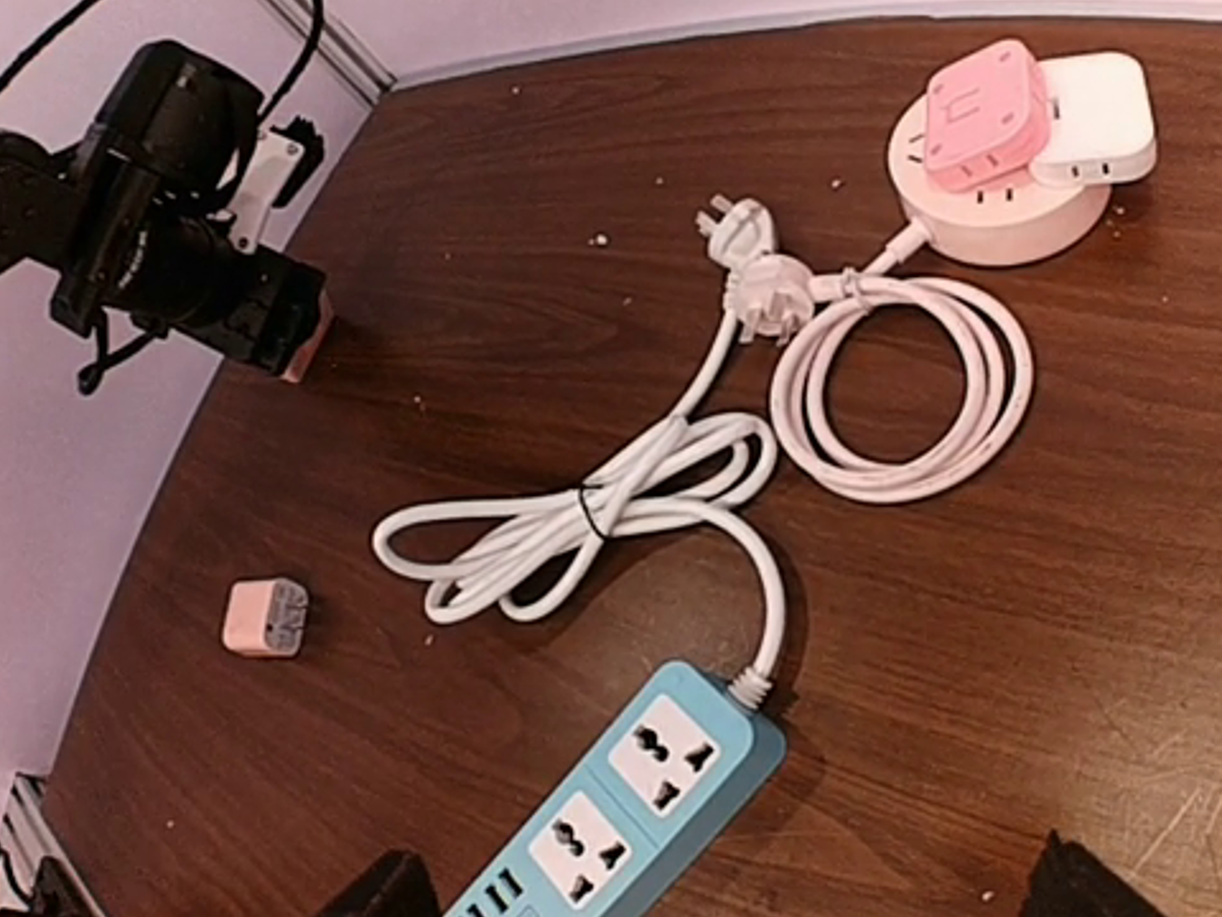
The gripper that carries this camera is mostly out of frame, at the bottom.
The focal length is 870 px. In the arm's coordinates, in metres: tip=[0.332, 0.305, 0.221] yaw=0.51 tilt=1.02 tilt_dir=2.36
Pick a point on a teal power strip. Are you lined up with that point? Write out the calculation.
Teal power strip: at (686, 755)
Spot straight below the gripper: (992, 891)
Gap right in the image ≈ -0.098 m
Gap up in the image ≈ 0.056 m
Image right, in the arm's axes = (cos(yaw), sin(yaw)) = (cos(0.51), sin(0.51)) = (0.873, 0.488)
Image up, in the arm's axes = (-sin(yaw), cos(yaw)) = (-0.488, 0.873)
Move = gap right × image right + gap up × image up = -0.098 × (0.873, 0.488) + 0.056 × (-0.488, 0.873) = (-0.113, 0.001) m
Target = tip + move = (0.332, 0.305) + (-0.113, 0.001) = (0.219, 0.306) m
Distance to move = √((-0.113)² + 0.001²) = 0.113 m
Lined up (within 0.02 m)? 0.113 ≥ 0.02, so no
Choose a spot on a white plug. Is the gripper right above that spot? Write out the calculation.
White plug: at (742, 238)
Spot straight below the gripper: (992, 891)
Gap right in the image ≈ -0.068 m
Gap up in the image ≈ 0.288 m
Image right, in the arm's axes = (cos(yaw), sin(yaw)) = (cos(0.51), sin(0.51)) = (0.873, 0.488)
Image up, in the arm's axes = (-sin(yaw), cos(yaw)) = (-0.488, 0.873)
Move = gap right × image right + gap up × image up = -0.068 × (0.873, 0.488) + 0.288 × (-0.488, 0.873) = (-0.200, 0.218) m
Target = tip + move = (0.332, 0.305) + (-0.200, 0.218) = (0.132, 0.523) m
Distance to move = √((-0.200)² + 0.218²) = 0.296 m
Lined up (within 0.02 m)? 0.296 ≥ 0.02, so no
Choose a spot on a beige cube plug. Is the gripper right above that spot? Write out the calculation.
Beige cube plug: at (266, 612)
Spot straight below the gripper: (992, 891)
Gap right in the image ≈ -0.359 m
Gap up in the image ≈ 0.143 m
Image right, in the arm's axes = (cos(yaw), sin(yaw)) = (cos(0.51), sin(0.51)) = (0.873, 0.488)
Image up, in the arm's axes = (-sin(yaw), cos(yaw)) = (-0.488, 0.873)
Move = gap right × image right + gap up × image up = -0.359 × (0.873, 0.488) + 0.143 × (-0.488, 0.873) = (-0.383, -0.050) m
Target = tip + move = (0.332, 0.305) + (-0.383, -0.050) = (-0.051, 0.255) m
Distance to move = √((-0.383)² + (-0.050)²) = 0.386 m
Lined up (within 0.02 m)? 0.386 ≥ 0.02, so no
